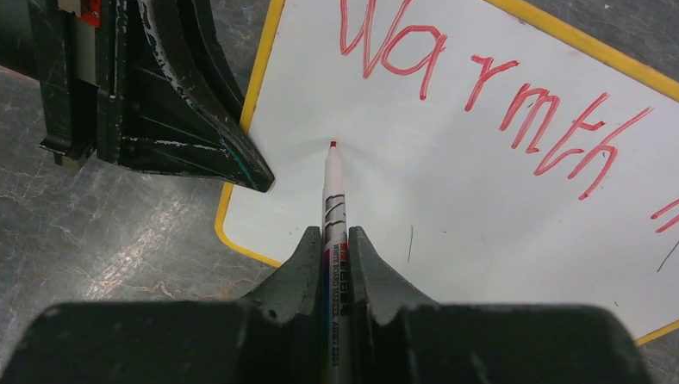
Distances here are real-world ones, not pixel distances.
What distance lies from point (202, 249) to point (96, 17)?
0.615 feet

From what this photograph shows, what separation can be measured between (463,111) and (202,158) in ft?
0.44

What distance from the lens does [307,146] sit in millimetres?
200

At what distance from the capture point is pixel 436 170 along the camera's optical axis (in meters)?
0.20

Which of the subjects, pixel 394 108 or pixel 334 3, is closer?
pixel 334 3

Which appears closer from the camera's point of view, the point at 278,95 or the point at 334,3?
the point at 334,3

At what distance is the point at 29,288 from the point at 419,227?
0.892 feet

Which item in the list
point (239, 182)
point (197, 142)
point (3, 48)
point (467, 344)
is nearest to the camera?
point (467, 344)

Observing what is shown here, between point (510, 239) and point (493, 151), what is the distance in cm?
6.2

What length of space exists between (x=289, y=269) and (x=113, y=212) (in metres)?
0.23

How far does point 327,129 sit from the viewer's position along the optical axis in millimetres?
191

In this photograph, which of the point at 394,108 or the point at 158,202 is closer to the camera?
the point at 394,108

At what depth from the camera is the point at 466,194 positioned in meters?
0.20

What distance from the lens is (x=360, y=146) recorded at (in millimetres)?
194

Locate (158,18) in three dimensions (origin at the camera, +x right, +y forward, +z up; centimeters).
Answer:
(-6.4, 13.1, 6.1)

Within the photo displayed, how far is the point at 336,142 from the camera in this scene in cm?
19.5

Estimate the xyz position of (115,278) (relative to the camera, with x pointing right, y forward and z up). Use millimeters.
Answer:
(-163, 269, -63)

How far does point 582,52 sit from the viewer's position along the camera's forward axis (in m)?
0.15

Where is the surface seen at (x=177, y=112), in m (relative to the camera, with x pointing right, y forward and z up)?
(-0.075, 0.174, 0.037)

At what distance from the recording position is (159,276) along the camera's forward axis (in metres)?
0.27

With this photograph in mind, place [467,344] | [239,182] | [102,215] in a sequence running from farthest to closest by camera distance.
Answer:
[102,215] > [239,182] > [467,344]

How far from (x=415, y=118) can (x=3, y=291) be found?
300 mm

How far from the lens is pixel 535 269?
0.741 feet
